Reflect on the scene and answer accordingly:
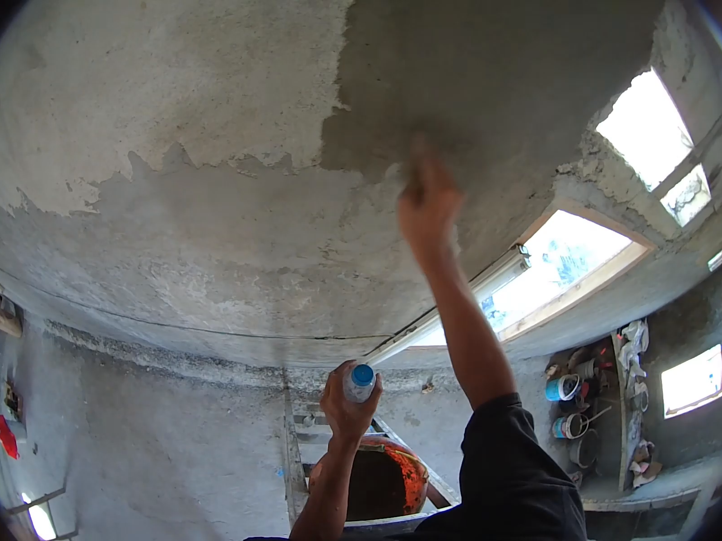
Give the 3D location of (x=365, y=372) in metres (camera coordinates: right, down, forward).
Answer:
(0.007, 0.146, 0.381)

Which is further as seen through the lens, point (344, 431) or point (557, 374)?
point (557, 374)

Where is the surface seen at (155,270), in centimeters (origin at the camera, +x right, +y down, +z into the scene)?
(-58.6, 0.1, 63.8)

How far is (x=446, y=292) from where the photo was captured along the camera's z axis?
32.8 cm

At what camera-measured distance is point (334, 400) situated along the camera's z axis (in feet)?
1.24

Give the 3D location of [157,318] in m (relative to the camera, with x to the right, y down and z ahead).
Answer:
(-0.914, 0.215, 0.993)

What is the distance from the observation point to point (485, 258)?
65.6 centimetres

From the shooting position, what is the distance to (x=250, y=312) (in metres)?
0.91

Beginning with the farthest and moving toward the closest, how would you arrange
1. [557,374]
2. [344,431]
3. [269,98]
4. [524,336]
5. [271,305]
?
1. [557,374]
2. [524,336]
3. [271,305]
4. [344,431]
5. [269,98]

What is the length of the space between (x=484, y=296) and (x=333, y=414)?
20.14 inches

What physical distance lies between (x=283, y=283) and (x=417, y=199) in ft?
1.77

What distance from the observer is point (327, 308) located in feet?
2.97

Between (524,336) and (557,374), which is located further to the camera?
(557,374)

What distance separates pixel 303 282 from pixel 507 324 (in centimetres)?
153.0

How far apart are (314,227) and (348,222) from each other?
69 millimetres

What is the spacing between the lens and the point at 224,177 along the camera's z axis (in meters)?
0.40

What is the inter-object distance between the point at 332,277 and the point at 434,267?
16.79 inches

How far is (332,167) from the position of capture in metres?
0.41

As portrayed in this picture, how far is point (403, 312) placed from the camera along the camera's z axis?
38.61 inches

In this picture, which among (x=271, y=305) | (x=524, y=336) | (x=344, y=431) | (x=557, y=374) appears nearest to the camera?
(x=344, y=431)

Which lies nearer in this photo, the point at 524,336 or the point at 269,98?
the point at 269,98

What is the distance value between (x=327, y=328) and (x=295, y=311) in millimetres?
201

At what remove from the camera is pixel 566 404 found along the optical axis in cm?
223.1
